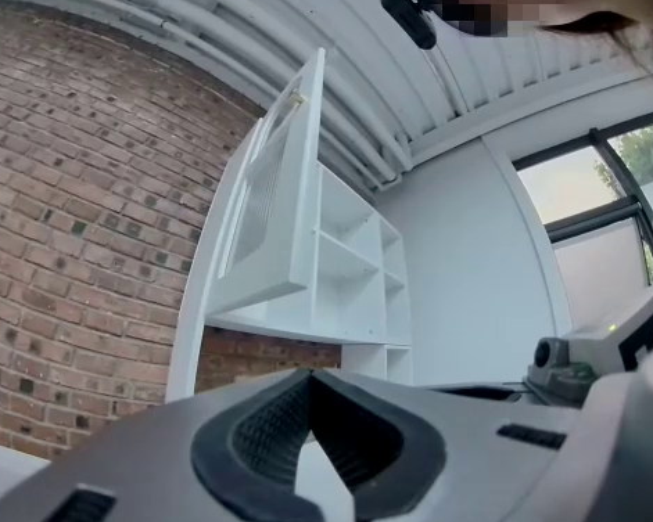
Question: At what distance from the camera does the spot at pixel (460, 112) appear? Use cm.
Answer: Approximately 140 cm

Question: please estimate depth for the spot at pixel (386, 266)
Use cm.
Answer: Approximately 123 cm

Question: Work out whether the spot at pixel (333, 146) or the spot at pixel (426, 360) is the more distant one.
Answer: The spot at pixel (333, 146)

Question: How far are the spot at pixel (386, 266) and the spot at pixel (426, 360) from each other? Use cm.
Answer: Approximately 66 cm

Question: Which is further off, the spot at pixel (398, 154) or the spot at pixel (131, 234)?
Answer: The spot at pixel (398, 154)

Question: i need the depth for the spot at pixel (448, 122)
Use cm.
Answer: Approximately 150 cm

Question: Distance between the spot at pixel (448, 122) and the spot at pixel (398, 154) please
Use cm.
Answer: Approximately 68 cm

